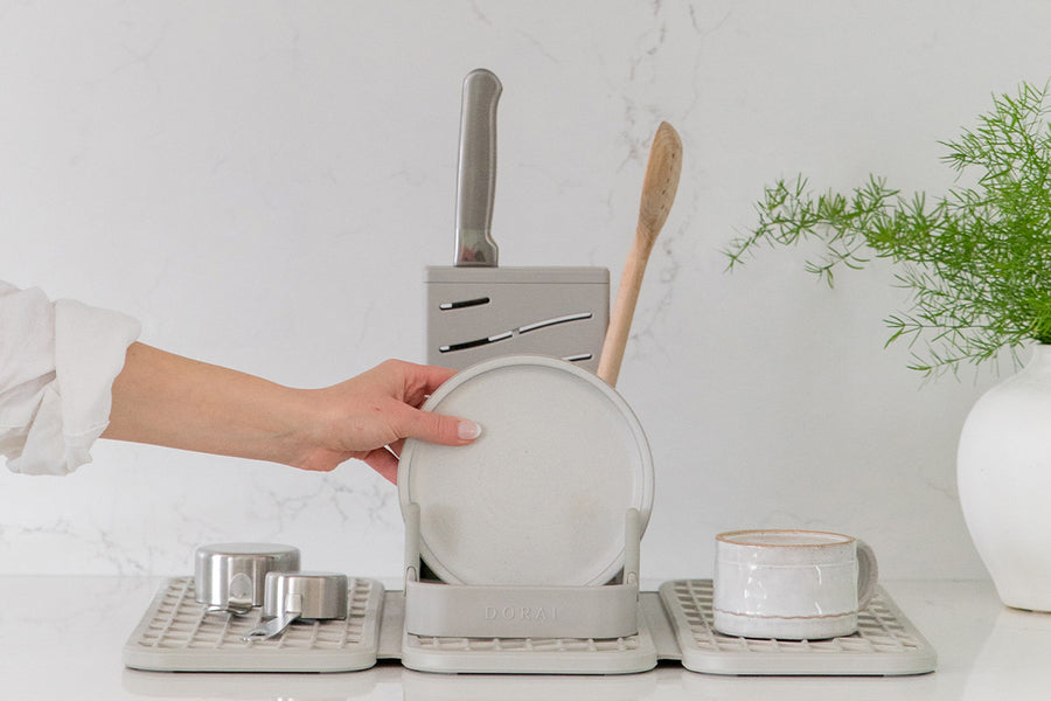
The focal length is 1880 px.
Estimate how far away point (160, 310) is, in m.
1.541
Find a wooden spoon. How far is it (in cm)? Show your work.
Position in the image: (644, 243)
Edges: (606, 381), (669, 124)
Size in the image = √((669 - 606)² + (381 - 124)²) = 265 px
Real size ≈ 19.1 cm
Distance from the camera = focal length × real size / size in the image = 1880 × 19.1 / 265 = 135.5 cm
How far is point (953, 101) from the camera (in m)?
1.556
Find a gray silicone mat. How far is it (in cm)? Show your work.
Position in the image: (632, 653)
Edges: (130, 641), (930, 647)
Size in the image = √((930 - 130)² + (647 - 641)²) = 800 px
Real size ≈ 50.2 cm
Distance from the camera = focal length × real size / size in the image = 1880 × 50.2 / 800 = 118.0 cm
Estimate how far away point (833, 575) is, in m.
1.194
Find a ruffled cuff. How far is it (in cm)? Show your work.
Position in the image: (77, 388)
Edges: (44, 472), (105, 311)
Size in the image = √((105 - 44)² + (472 - 311)²) = 172 px
Real size ≈ 10.8 cm
Distance from the camera = focal length × real size / size in the image = 1880 × 10.8 / 172 = 118.0 cm
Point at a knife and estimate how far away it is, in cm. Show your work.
Position in the image: (477, 171)
Edges: (474, 266), (481, 68)
Size in the image = √((481 - 474)² + (266 - 68)²) = 198 px
Real size ≈ 14.0 cm
Distance from the camera = focal length × real size / size in the image = 1880 × 14.0 / 198 = 132.9 cm
